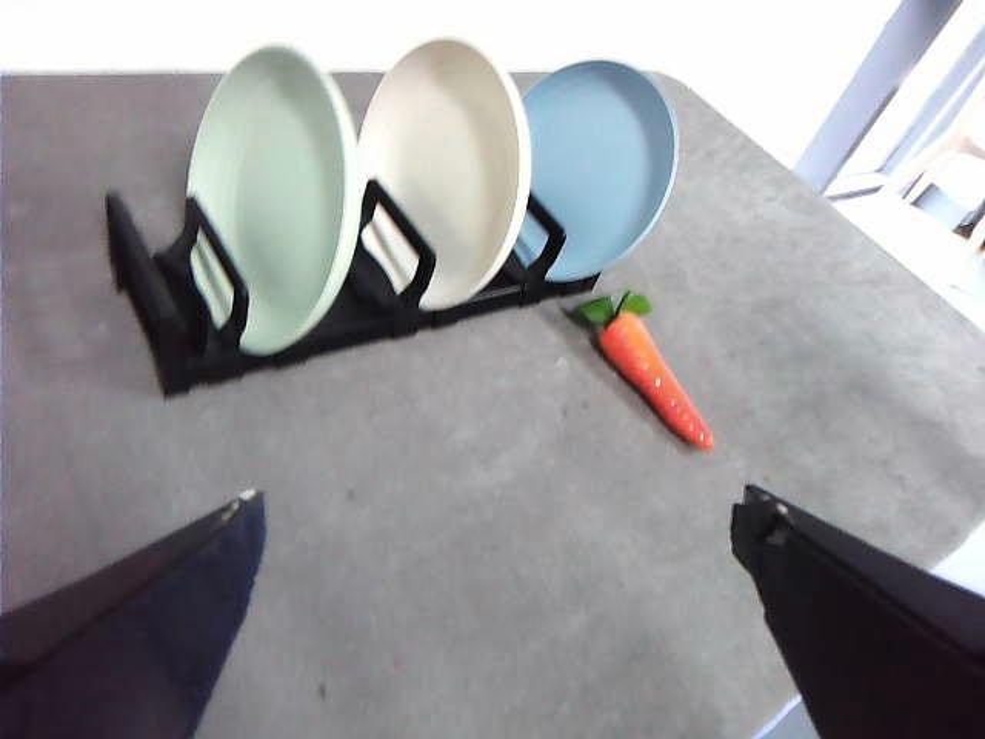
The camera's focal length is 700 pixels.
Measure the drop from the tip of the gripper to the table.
around 30.5 centimetres
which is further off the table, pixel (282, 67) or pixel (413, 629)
pixel (282, 67)
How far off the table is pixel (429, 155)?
around 10.4 centimetres
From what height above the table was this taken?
around 41.0 centimetres
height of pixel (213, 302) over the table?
around 1.6 centimetres
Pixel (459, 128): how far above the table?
around 13.9 centimetres
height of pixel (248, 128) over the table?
around 11.2 centimetres
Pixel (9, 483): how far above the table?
around 0.0 centimetres
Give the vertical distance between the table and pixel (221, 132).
around 10.0 centimetres
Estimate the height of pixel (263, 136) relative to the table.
around 11.5 centimetres
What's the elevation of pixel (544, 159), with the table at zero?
around 8.5 centimetres
